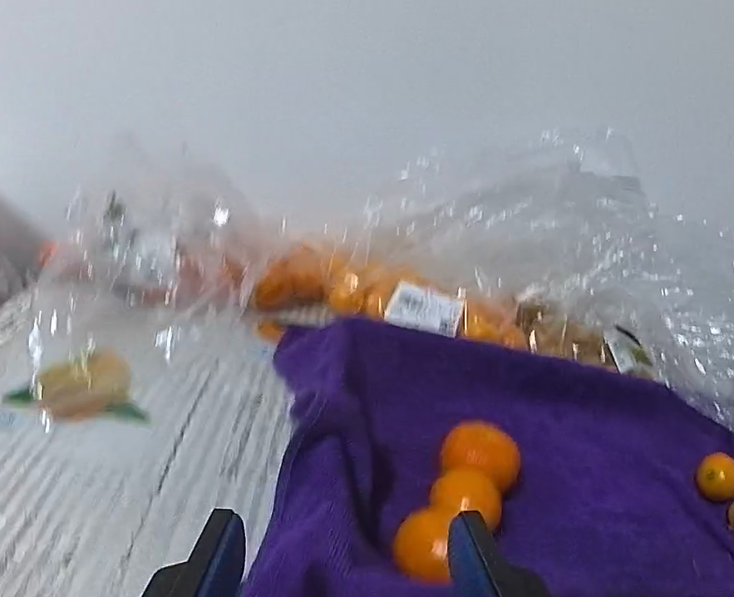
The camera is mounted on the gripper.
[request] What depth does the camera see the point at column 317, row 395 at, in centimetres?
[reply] ~20.3 cm.
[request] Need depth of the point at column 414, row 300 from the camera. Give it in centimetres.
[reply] ~41.2 cm.
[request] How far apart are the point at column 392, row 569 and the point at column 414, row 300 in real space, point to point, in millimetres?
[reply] ~265 mm.
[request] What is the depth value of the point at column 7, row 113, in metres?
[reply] ~0.431 m.
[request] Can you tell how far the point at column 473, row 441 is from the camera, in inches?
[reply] ~9.2 in.
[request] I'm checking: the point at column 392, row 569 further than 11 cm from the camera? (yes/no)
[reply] Yes.
